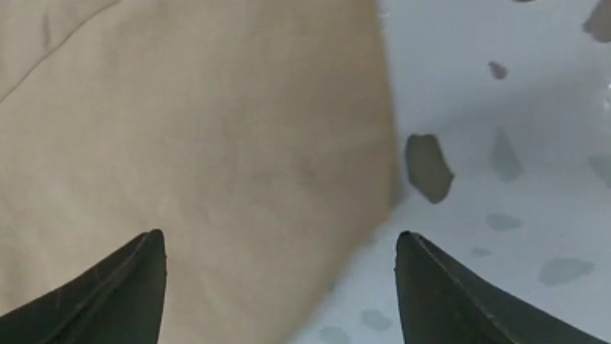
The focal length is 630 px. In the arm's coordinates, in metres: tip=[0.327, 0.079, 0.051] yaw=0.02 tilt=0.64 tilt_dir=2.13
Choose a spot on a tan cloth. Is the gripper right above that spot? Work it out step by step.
Tan cloth: at (67, 12)
Where the gripper would land: (331, 190)
Error right in the picture ≈ -0.086 m
Error up in the picture ≈ 0.049 m
Picture right, in the arm's axes = (cos(yaw), sin(yaw)) = (cos(0.02), sin(0.02)) = (1.000, 0.020)
Picture up, in the arm's axes = (-sin(yaw), cos(yaw)) = (-0.020, 1.000)
Move = error right × picture right + error up × picture up = -0.086 × (1.000, 0.020) + 0.049 × (-0.020, 1.000) = (-0.087, 0.047) m
New position = tip + move = (0.327, 0.079) + (-0.087, 0.047) = (0.240, 0.126) m
Length of the move = √((-0.087)² + 0.047²) = 0.099 m
Lined up (within 0.02 m)? 0.099 ≥ 0.02, so no
